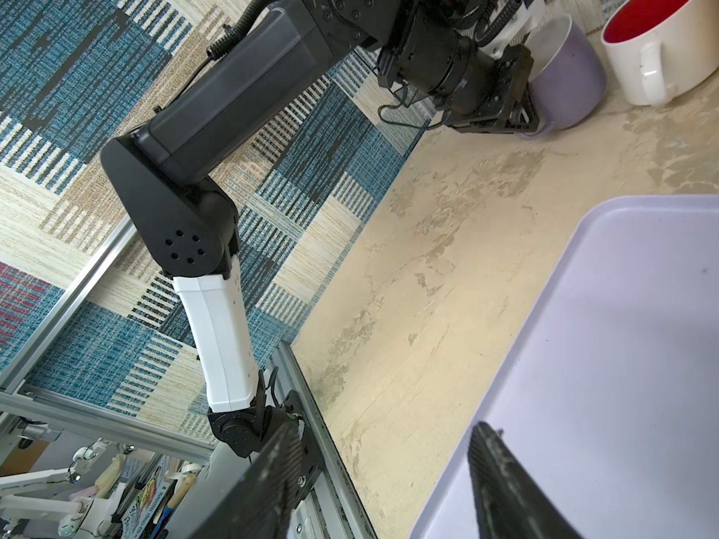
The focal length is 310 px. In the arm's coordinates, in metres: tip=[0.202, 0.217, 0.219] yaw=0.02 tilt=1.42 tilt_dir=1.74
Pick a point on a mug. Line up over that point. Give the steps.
Mug: pixel (666, 40)
Where the gripper would land: below the picture
Error right in the picture: about 0.238 m
Error up in the picture: about 0.293 m
Picture right, in the arm's axes = (cos(yaw), sin(yaw)) = (cos(0.02), sin(0.02)) = (1.000, 0.020)
Picture up, in the arm's axes = (-sin(yaw), cos(yaw)) = (-0.020, 1.000)
Move = error right * picture right + error up * picture up = 0.238 * (1.000, 0.020) + 0.293 * (-0.020, 1.000) = (0.232, 0.298) m
New position = tip + move = (0.202, 0.217) + (0.232, 0.298) = (0.434, 0.515) m
Length of the move = sqrt(0.232^2 + 0.298^2) = 0.378 m
Lined up to begin with (within 0.02 m)? 0.378 >= 0.02, so no
